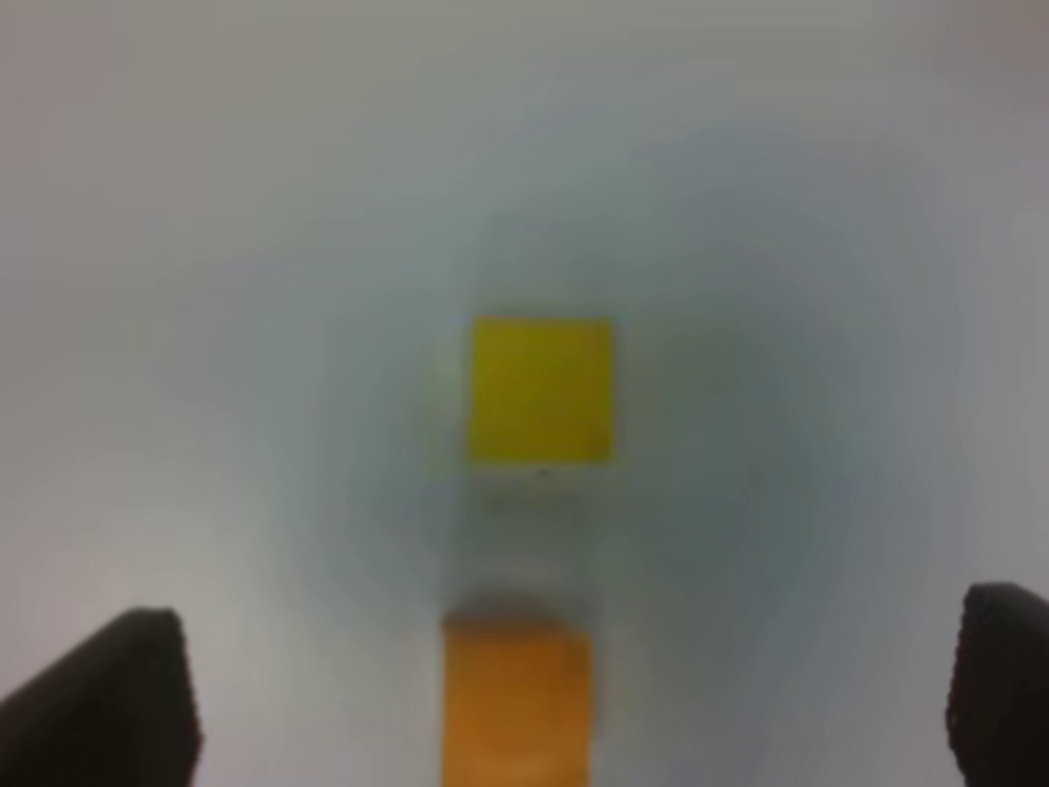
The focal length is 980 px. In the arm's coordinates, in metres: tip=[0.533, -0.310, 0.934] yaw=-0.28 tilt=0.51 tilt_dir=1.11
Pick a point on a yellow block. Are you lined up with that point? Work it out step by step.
Yellow block: pixel (541, 386)
Where the gripper would land: (476, 566)
Error right in the picture: about 0.016 m
Error up in the picture: about 0.052 m
Picture right, in the arm's axes = (cos(yaw), sin(yaw)) = (cos(-0.28), sin(-0.28)) = (0.961, -0.276)
Picture up, in the arm's axes = (-sin(yaw), cos(yaw)) = (0.276, 0.961)
Move = error right * picture right + error up * picture up = 0.016 * (0.961, -0.276) + 0.052 * (0.276, 0.961) = (0.030, 0.046) m
Goal = tip + move = (0.533, -0.310) + (0.030, 0.046) = (0.563, -0.264) m
Distance to move = sqrt(0.030^2 + 0.046^2) = 0.055 m
Lined up (within 0.02 m)? 0.055 >= 0.02, so no
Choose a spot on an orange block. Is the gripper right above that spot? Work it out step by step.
Orange block: pixel (518, 679)
Where the gripper would land: (476, 566)
Error right in the picture: about 0.009 m
Error up in the picture: about -0.028 m
Picture right, in the arm's axes = (cos(yaw), sin(yaw)) = (cos(-0.28), sin(-0.28)) = (0.961, -0.276)
Picture up, in the arm's axes = (-sin(yaw), cos(yaw)) = (0.276, 0.961)
Move = error right * picture right + error up * picture up = 0.009 * (0.961, -0.276) + (-0.028) * (0.276, 0.961) = (0.001, -0.029) m
Goal = tip + move = (0.533, -0.310) + (0.001, -0.029) = (0.534, -0.339) m
Distance to move = sqrt(0.001^2 + (-0.029)^2) = 0.029 m
Lined up (within 0.02 m)? 0.029 >= 0.02, so no
